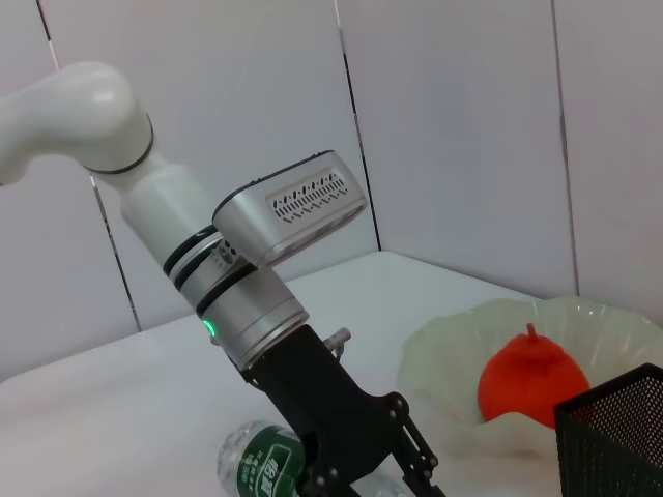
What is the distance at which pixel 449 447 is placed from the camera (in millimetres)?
501

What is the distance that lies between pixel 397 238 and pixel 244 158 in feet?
0.88

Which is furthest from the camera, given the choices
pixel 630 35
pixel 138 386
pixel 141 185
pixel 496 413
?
pixel 138 386

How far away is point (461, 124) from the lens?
30.83 inches

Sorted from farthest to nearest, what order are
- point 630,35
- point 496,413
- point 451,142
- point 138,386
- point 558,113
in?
1. point 451,142
2. point 138,386
3. point 558,113
4. point 630,35
5. point 496,413

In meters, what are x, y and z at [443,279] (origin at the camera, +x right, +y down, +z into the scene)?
(0.145, 0.040, 0.861)

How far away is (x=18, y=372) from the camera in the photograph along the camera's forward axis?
0.85m

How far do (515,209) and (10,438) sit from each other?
60.9 centimetres

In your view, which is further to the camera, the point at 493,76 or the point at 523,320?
the point at 493,76

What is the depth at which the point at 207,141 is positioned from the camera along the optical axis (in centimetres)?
89.6

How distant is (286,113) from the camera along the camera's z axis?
936 millimetres

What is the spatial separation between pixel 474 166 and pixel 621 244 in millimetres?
215

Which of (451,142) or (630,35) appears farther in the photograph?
(451,142)

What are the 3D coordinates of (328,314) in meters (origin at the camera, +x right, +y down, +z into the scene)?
(-0.013, 0.084, 0.820)

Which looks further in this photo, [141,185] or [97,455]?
[97,455]

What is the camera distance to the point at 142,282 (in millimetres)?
898

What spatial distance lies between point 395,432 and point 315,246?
65.5 cm

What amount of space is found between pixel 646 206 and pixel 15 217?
73.6 cm

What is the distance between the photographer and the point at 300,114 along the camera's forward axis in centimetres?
94.6

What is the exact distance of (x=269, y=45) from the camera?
0.91m

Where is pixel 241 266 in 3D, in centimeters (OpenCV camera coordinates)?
(-5.9, 1.0, 38.2)

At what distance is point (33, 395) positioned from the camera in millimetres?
753

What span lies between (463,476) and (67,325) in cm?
61.5
